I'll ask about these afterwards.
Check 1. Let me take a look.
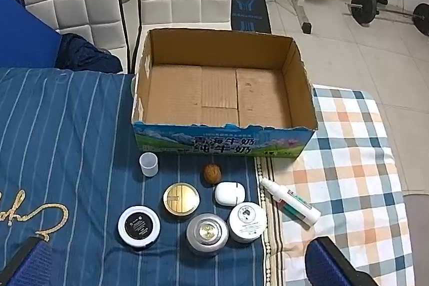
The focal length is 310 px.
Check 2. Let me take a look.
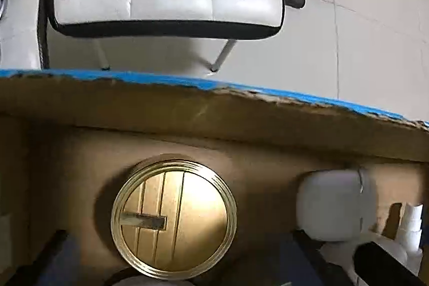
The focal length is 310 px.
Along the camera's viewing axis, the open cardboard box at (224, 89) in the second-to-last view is 668 mm out.
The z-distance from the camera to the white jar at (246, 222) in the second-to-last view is 496 mm.
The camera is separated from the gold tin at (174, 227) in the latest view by 143 mm.
